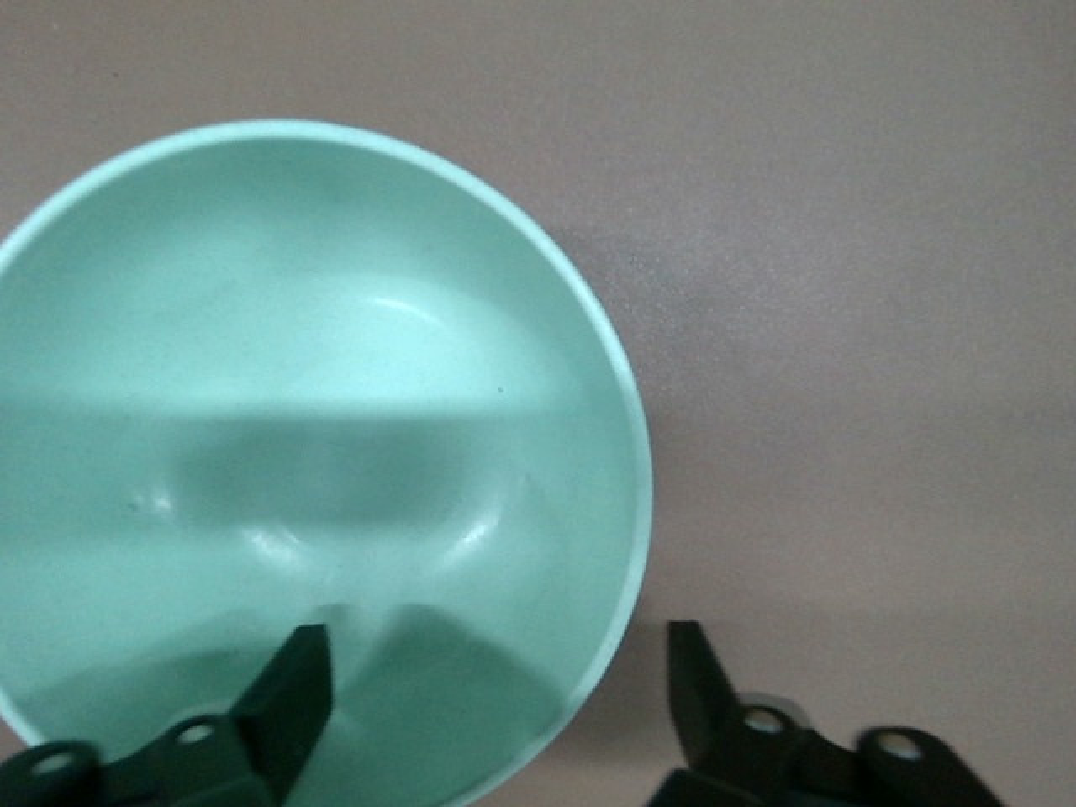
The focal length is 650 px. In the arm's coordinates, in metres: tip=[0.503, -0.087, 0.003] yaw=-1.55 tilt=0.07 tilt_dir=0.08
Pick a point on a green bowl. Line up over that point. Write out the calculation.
Green bowl: at (315, 385)
Where the gripper would land: (499, 642)
Offset right in the picture ≈ -0.046 m
Offset up in the picture ≈ 0.066 m
Picture right, in the arm's axes = (cos(yaw), sin(yaw)) = (cos(-1.55), sin(-1.55)) = (0.021, -1.000)
Picture up, in the arm's axes = (-sin(yaw), cos(yaw)) = (1.000, 0.021)
Move = offset right · picture right + offset up · picture up = -0.046 · (0.021, -1.000) + 0.066 · (1.000, 0.021) = (0.065, 0.047) m
New position = tip + move = (0.503, -0.087) + (0.065, 0.047) = (0.568, -0.040) m
Distance to move = √(0.065² + 0.047²) = 0.080 m
Lined up already (within 0.02 m)? 0.080 ≥ 0.02, so no
